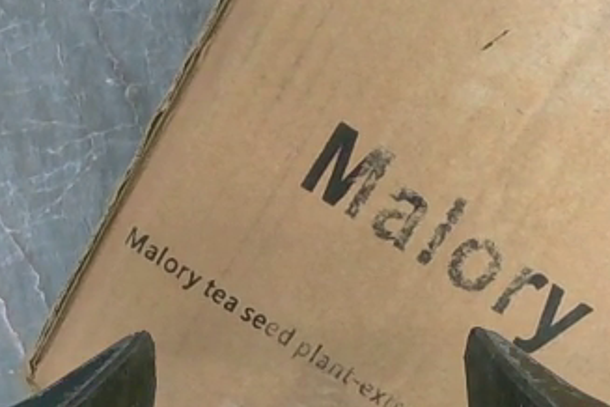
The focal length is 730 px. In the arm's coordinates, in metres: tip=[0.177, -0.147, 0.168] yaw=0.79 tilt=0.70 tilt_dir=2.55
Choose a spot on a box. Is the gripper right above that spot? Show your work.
Box: at (506, 86)
Going straight down, the gripper lands at: (343, 282)
Error right in the picture ≈ 0.041 m
Error up in the picture ≈ 0.052 m
Picture right, in the arm's axes = (cos(yaw), sin(yaw)) = (cos(0.79), sin(0.79)) = (0.704, 0.710)
Picture up, in the arm's axes = (-sin(yaw), cos(yaw)) = (-0.710, 0.704)
Move = error right × picture right + error up × picture up = 0.041 × (0.704, 0.710) + 0.052 × (-0.710, 0.704) = (-0.008, 0.066) m
Goal = tip + move = (0.177, -0.147) + (-0.008, 0.066) = (0.169, -0.081) m
Distance to move = √((-0.008)² + 0.066²) = 0.066 m
Lined up (within 0.02 m)? 0.066 ≥ 0.02, so no
